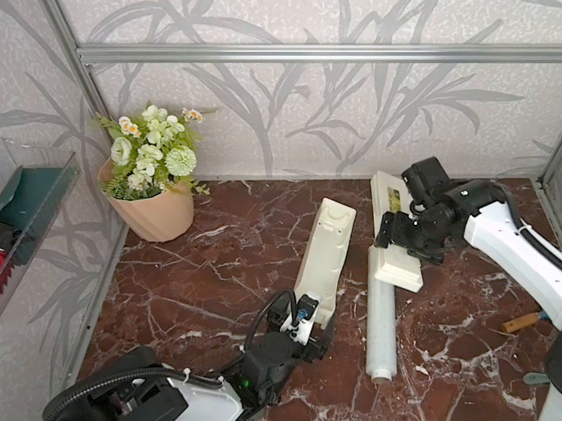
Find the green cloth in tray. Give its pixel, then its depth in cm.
(33, 192), 77.1 cm
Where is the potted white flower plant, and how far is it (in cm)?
(147, 172), 87.9 cm
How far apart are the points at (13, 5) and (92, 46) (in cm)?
17.2
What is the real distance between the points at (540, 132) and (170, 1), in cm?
96.8
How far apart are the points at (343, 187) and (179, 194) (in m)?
0.455
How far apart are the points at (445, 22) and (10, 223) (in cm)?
91.0
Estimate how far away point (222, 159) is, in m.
1.231
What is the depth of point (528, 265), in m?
0.529
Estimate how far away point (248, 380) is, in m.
0.666
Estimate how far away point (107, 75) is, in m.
1.015
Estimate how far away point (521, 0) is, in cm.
89.7
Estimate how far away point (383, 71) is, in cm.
102.9
